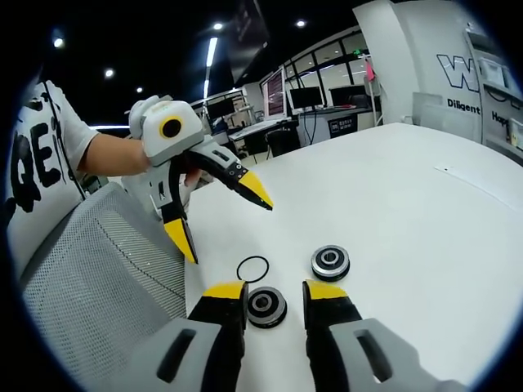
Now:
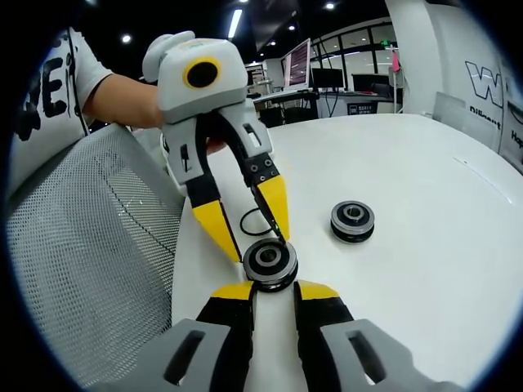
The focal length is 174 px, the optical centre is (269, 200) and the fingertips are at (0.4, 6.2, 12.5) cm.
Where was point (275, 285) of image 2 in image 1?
[269, 324]
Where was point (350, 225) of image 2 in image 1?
[328, 269]
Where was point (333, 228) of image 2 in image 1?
[314, 272]
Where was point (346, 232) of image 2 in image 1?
[325, 275]
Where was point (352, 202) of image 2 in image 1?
[329, 247]
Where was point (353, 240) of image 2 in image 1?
[333, 279]
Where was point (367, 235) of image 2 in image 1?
[345, 273]
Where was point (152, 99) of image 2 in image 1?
[138, 151]
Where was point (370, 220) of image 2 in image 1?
[345, 261]
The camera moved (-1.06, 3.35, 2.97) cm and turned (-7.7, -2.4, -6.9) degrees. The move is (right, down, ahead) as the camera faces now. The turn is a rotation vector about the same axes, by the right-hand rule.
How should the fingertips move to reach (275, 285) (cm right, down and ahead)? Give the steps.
Same point in image 1: (269, 324)
Lens distortion: too large to triangulate
Depth ≈ 11.3 cm
Right of the camera ≈ 0.5 cm
Down from the camera ≈ 6.0 cm
Offset = (right, down, depth) - fingertips = (0.5, 6.0, 11.3) - (0.4, 6.2, 12.5) = (0.1, -0.2, -1.2) cm
Between the fingers? yes
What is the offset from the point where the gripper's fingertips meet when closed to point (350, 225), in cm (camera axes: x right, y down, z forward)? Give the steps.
Same point in image 1: (328, 269)
Lens distortion: too large to triangulate
Depth ≈ 13.5 cm
Right of the camera ≈ 6.9 cm
Down from the camera ≈ 2.1 cm
Offset = (right, down, depth) - fingertips = (6.9, 2.1, 13.5) - (0.4, 6.2, 12.5) = (6.5, -4.1, 1.0) cm
Between the fingers? no
